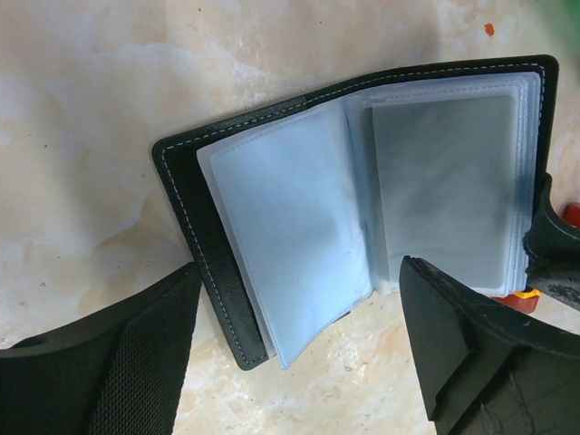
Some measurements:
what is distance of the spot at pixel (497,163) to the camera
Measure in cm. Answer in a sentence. It's about 13.9 cm away.
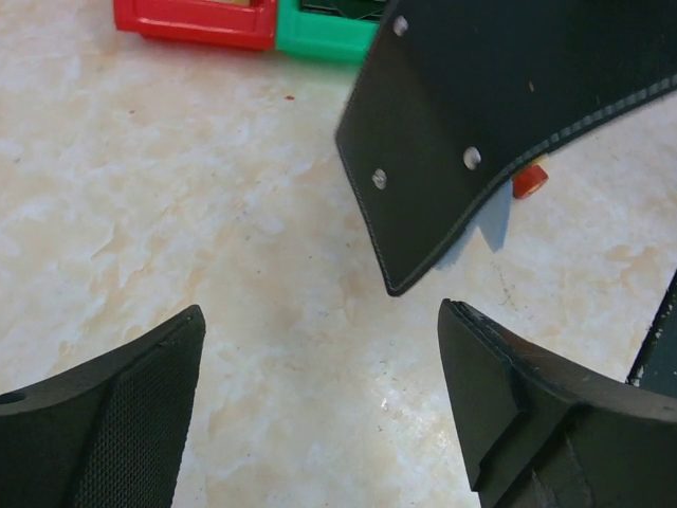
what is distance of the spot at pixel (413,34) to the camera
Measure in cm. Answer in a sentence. It's about 18.5 cm away.
